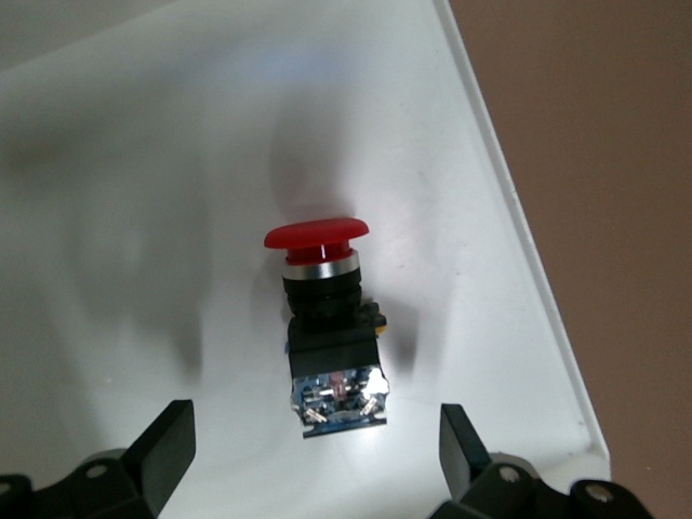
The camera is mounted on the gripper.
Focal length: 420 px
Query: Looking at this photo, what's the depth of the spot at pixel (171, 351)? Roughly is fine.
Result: It's roughly 7 inches from the lens.
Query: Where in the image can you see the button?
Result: (325, 325)
